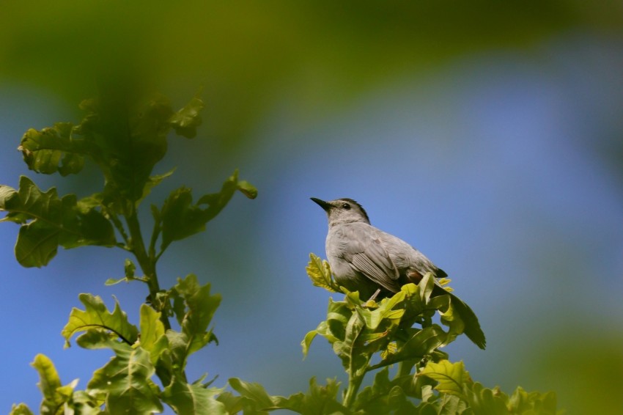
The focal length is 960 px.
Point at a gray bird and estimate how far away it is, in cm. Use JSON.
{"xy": [380, 260], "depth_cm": 86.8}
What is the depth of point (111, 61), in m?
0.36
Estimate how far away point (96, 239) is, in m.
0.51
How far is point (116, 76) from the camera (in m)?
0.36
